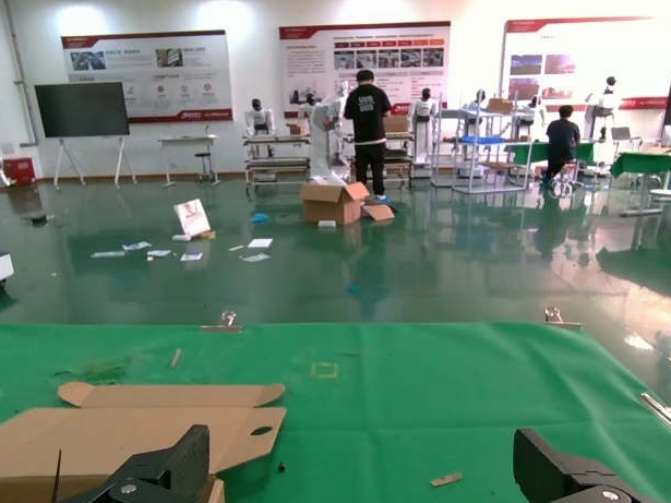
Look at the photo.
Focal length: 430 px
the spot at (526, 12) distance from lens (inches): 264
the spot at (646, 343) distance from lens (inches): 95
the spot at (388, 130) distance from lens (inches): 262
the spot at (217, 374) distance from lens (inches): 25
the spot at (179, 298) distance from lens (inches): 120
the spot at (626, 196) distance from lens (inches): 240
